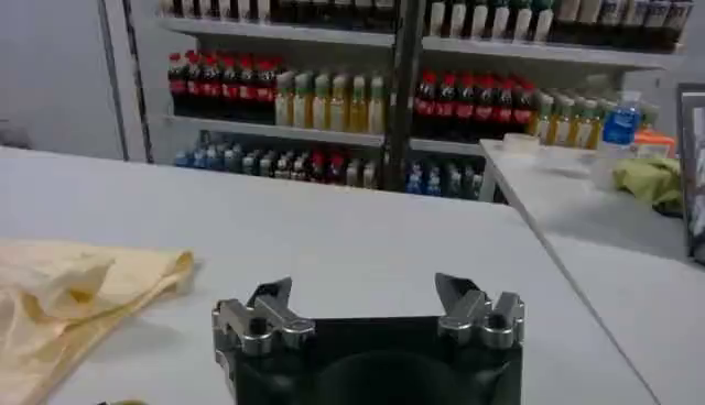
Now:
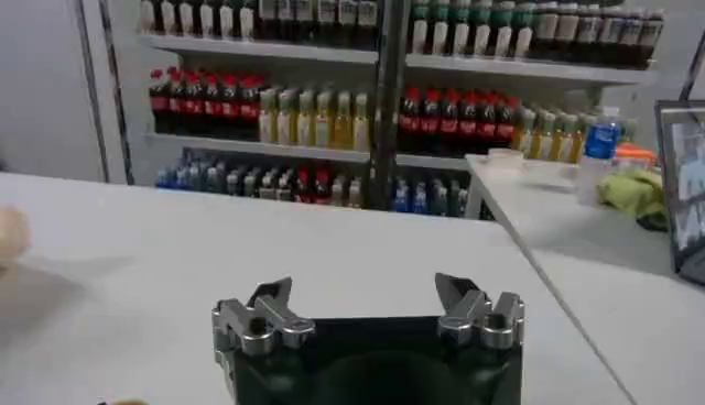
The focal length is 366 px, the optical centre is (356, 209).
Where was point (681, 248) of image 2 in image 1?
[696, 233]
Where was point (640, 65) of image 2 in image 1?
[665, 49]
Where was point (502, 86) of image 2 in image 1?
[520, 70]
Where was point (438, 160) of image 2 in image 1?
[453, 145]
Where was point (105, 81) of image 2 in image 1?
[124, 63]
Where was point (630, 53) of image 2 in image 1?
[655, 36]
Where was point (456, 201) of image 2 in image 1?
[470, 186]
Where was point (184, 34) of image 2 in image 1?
[202, 17]
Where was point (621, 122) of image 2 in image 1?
[643, 109]
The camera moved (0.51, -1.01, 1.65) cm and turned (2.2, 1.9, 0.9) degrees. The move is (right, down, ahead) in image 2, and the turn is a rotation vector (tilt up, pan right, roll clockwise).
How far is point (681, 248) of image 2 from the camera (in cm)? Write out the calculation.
In image 1: (696, 233)
Lens distortion: small
With the camera's turn undone = (696, 233) rotated by (-2.2, -1.9, -0.9) degrees = (675, 241)
Shift in y = 241 − 248 = -7 px, too small to triangulate
Depth by eye ≈ 54.6 cm
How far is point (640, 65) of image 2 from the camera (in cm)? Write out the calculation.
In image 1: (665, 49)
Lens distortion: small
With the camera's turn undone = (665, 49) rotated by (-2.2, -1.9, -0.9) degrees = (638, 65)
Shift in x = 638 − 640 = -2 px, too small to triangulate
Depth by eye ≈ 130.0 cm
